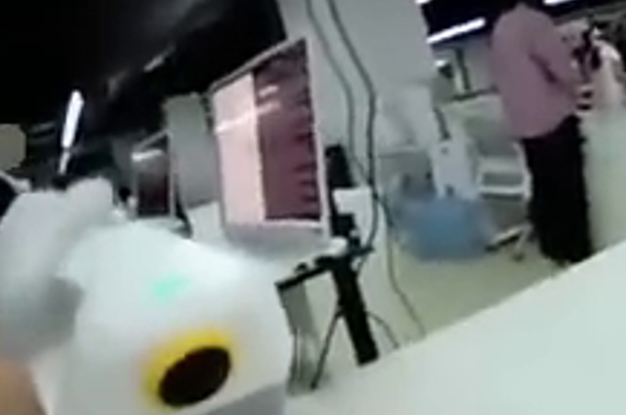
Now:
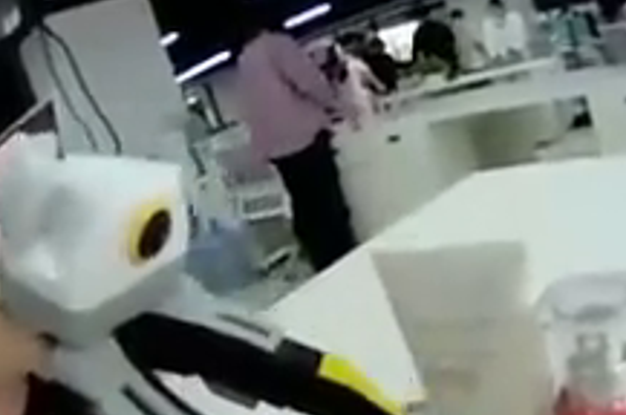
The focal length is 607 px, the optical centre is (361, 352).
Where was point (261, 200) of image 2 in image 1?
[501, 175]
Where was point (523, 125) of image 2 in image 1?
out of view
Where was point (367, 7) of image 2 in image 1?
out of view
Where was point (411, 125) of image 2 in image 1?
out of view
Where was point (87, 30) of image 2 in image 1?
out of view
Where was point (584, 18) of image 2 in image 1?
out of view
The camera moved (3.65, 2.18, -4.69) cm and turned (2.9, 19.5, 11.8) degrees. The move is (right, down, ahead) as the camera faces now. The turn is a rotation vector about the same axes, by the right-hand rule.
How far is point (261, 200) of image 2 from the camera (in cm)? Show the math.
In image 1: (501, 175)
Lens distortion: too large to triangulate
Estimated depth ≈ 363.1 cm
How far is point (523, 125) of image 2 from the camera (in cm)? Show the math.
In image 1: out of view, so can't triangulate
Estimated depth ≈ 345.3 cm
